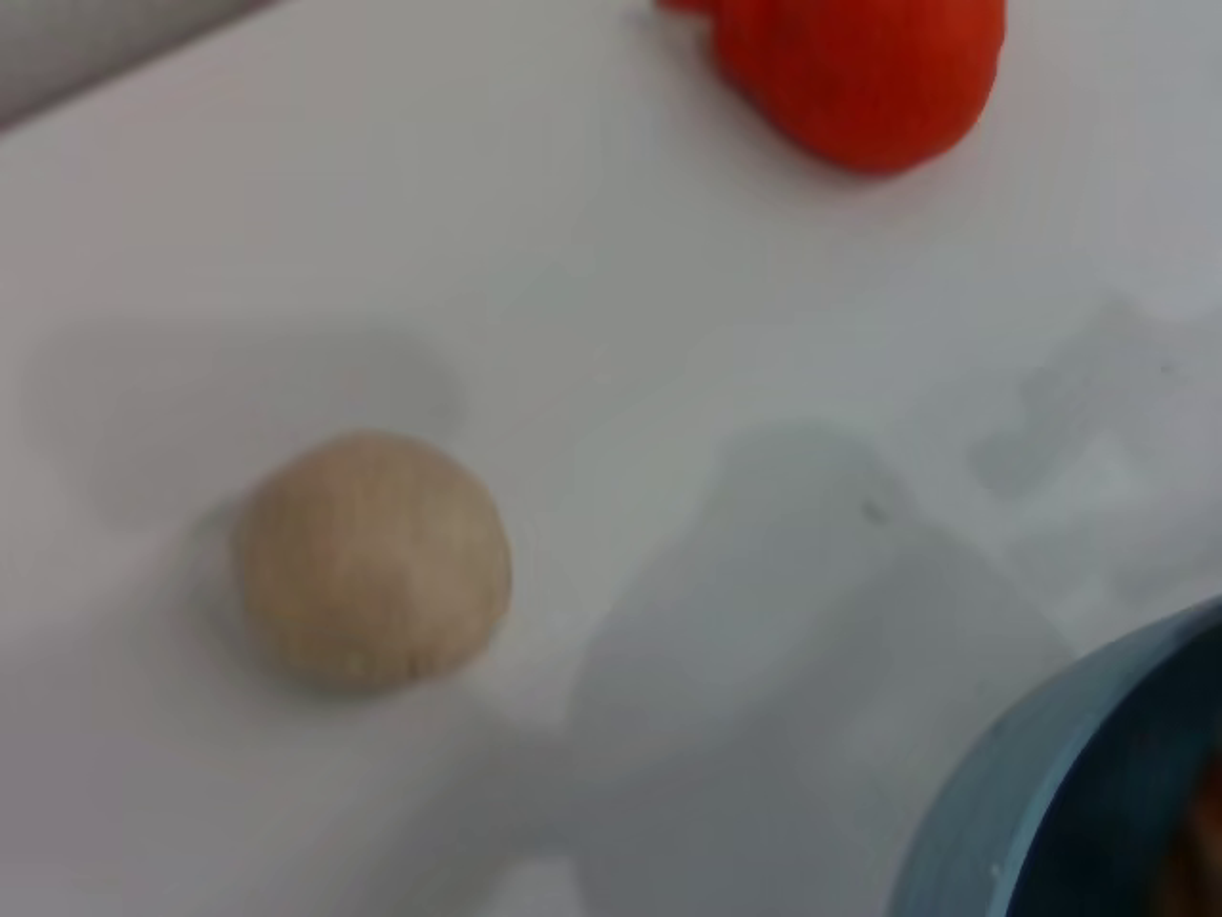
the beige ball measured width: 6 centimetres
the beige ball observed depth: 25 centimetres
